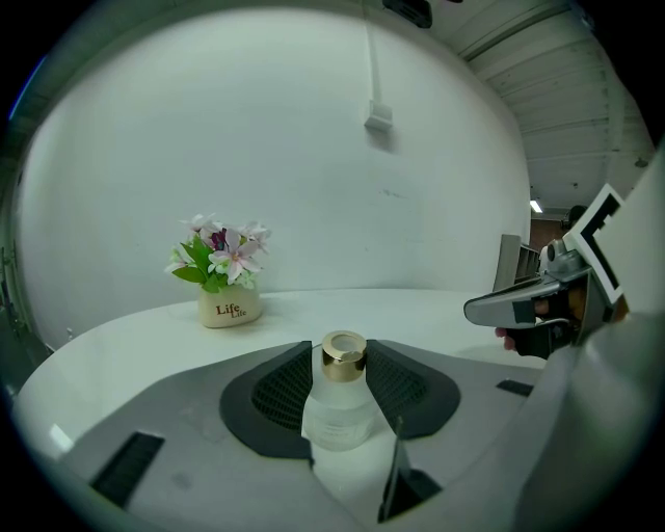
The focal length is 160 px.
<question>What's the distance from my viewpoint to the point at (427, 313), in meters? Roughly is fine. Number only.</question>
<answer>0.32</answer>
<question>How far would I have to move to get from the gold cap at (344, 356) to the point at (372, 251) in a straight line, in meters? Roughly is fine. Number only.</question>
<answer>0.41</answer>
<question>Q: distance between the point at (405, 222) and the point at (227, 209), in meters? Roughly is fine. Number only.</question>
<answer>0.53</answer>
<question>How far off is the gold cap at (344, 356) from whoever took this picture, in meters? Roughly is fine. Number only.</question>
<answer>0.09</answer>
<question>nearer the camera? the point at (468, 324) or the point at (227, 209)</question>
<answer>point at (468, 324)</answer>
<question>Compare the depth of the point at (405, 222) and the point at (263, 129); which is closer to the camera?</question>
<answer>point at (263, 129)</answer>
<question>Tell me by how much the point at (372, 251) is farther from the camera than the point at (196, 256). (in meters) Roughly is fine. Number only.</question>
<answer>0.29</answer>
